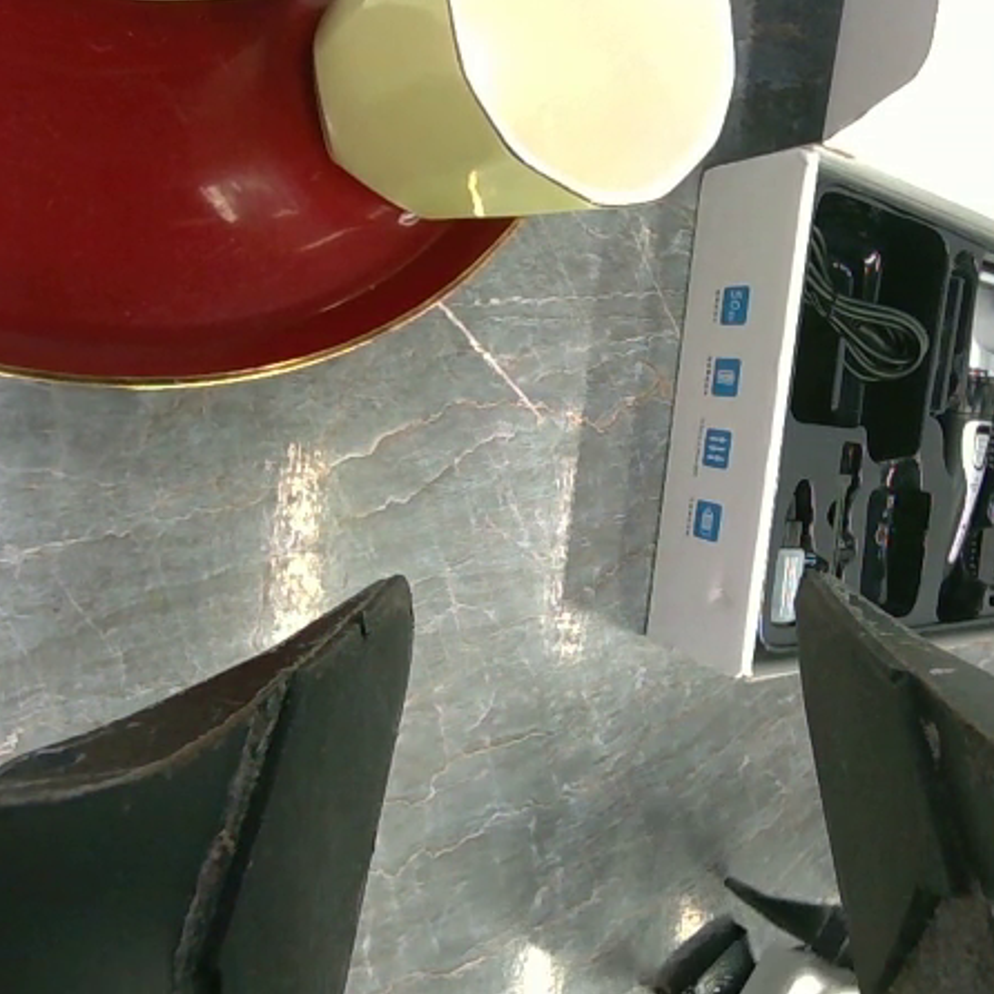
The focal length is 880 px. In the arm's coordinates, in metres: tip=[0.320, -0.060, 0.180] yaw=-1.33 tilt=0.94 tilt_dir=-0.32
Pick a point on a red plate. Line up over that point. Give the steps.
Red plate: at (121, 203)
Where the gripper would land: (297, 484)
Gap right in the picture: about -0.047 m
Gap up in the picture: about 0.084 m
Picture right, in the arm's axes = (cos(yaw), sin(yaw)) = (cos(-1.33), sin(-1.33)) = (0.238, -0.971)
Picture up, in the arm's axes = (-sin(yaw), cos(yaw)) = (0.971, 0.238)
Move = gap right * picture right + gap up * picture up = -0.047 * (0.238, -0.971) + 0.084 * (0.971, 0.238) = (0.070, 0.066) m
Target = tip + move = (0.320, -0.060) + (0.070, 0.066) = (0.390, 0.006) m
Distance to move = sqrt(0.070^2 + 0.066^2) = 0.096 m
Lined up already (within 0.02 m)? 0.096 >= 0.02, so no
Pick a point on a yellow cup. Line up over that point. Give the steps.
Yellow cup: at (502, 76)
Where the gripper would land: (297, 484)
Gap right in the picture: about 0.011 m
Gap up in the picture: about 0.099 m
Picture right, in the arm's axes = (cos(yaw), sin(yaw)) = (cos(-1.33), sin(-1.33)) = (0.238, -0.971)
Picture up, in the arm's axes = (-sin(yaw), cos(yaw)) = (0.971, 0.238)
Move = gap right * picture right + gap up * picture up = 0.011 * (0.238, -0.971) + 0.099 * (0.971, 0.238) = (0.099, 0.013) m
Target = tip + move = (0.320, -0.060) + (0.099, 0.013) = (0.419, -0.047) m
Distance to move = sqrt(0.099^2 + 0.013^2) = 0.100 m
Lined up already (within 0.02 m)? 0.100 >= 0.02, so no
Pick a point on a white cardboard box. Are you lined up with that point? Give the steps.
White cardboard box: at (943, 21)
Where the gripper would land: (297, 484)
Gap right in the picture: about 0.172 m
Gap up in the picture: about 0.147 m
Picture right, in the arm's axes = (cos(yaw), sin(yaw)) = (cos(-1.33), sin(-1.33)) = (0.238, -0.971)
Picture up, in the arm's axes = (-sin(yaw), cos(yaw)) = (0.971, 0.238)
Move = gap right * picture right + gap up * picture up = 0.172 * (0.238, -0.971) + 0.147 * (0.971, 0.238) = (0.184, -0.132) m
Target = tip + move = (0.320, -0.060) + (0.184, -0.132) = (0.504, -0.192) m
Distance to move = sqrt(0.184^2 + (-0.132)^2) = 0.226 m
Lined up (within 0.02 m)? 0.226 >= 0.02, so no
